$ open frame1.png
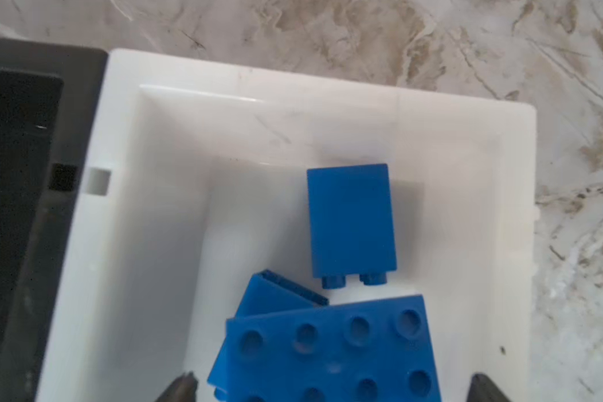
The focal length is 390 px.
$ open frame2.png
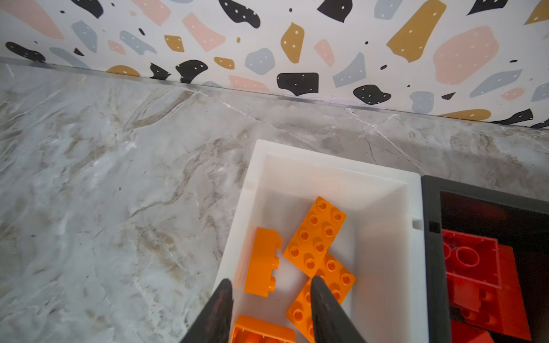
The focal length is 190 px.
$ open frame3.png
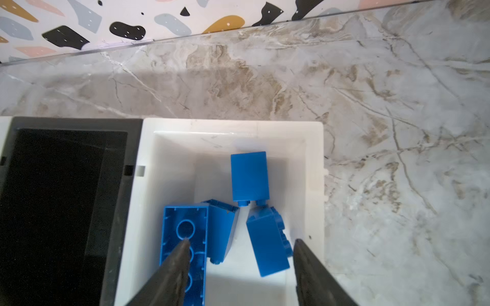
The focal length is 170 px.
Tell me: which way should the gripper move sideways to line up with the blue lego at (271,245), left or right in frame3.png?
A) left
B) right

B) right

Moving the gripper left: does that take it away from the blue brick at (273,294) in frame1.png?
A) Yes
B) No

B) No

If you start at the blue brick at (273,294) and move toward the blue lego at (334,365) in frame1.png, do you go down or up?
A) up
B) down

B) down

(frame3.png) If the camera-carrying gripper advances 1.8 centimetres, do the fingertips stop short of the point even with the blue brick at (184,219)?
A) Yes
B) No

A) Yes

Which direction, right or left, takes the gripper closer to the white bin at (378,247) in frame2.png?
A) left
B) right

B) right

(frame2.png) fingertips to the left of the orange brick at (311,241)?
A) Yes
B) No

A) Yes

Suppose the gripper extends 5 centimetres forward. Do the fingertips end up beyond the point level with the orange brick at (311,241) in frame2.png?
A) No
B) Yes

A) No

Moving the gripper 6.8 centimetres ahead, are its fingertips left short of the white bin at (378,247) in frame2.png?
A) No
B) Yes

A) No

